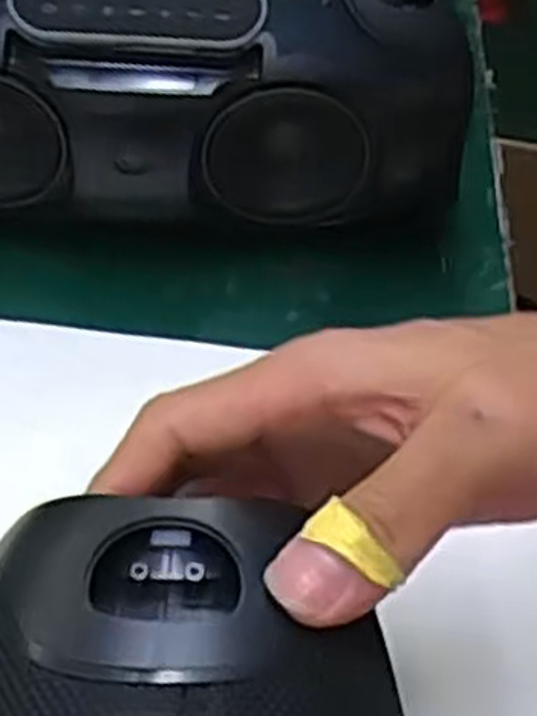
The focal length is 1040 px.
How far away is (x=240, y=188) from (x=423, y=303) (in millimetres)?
104

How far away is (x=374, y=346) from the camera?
10.79 inches

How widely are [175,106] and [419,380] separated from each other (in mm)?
205

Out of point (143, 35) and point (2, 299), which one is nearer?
point (143, 35)

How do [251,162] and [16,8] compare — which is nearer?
[16,8]

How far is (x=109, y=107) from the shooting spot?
0.424 m

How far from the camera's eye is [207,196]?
1.515 ft

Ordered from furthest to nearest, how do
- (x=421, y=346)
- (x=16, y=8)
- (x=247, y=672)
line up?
(x=16, y=8) > (x=421, y=346) > (x=247, y=672)

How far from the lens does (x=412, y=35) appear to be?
431 millimetres

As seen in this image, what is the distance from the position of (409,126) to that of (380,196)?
0.040m

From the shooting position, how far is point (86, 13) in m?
0.411

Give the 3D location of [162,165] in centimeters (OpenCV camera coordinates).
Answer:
(-4.5, -8.2, 43.9)

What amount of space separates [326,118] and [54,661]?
0.278m

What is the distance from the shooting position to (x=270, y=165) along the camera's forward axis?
1.506ft

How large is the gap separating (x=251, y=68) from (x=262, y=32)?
1.6 cm

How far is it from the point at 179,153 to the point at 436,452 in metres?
0.233

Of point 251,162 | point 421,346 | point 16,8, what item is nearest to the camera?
point 421,346

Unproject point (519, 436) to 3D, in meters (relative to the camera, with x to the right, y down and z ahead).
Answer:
(0.058, 0.018, 0.245)

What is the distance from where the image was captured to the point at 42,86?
42.3cm

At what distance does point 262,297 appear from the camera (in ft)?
1.574

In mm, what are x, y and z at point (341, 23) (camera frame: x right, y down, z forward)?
(31, -141, 430)

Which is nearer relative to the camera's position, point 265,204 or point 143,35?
point 143,35

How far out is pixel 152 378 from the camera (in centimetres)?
45.6
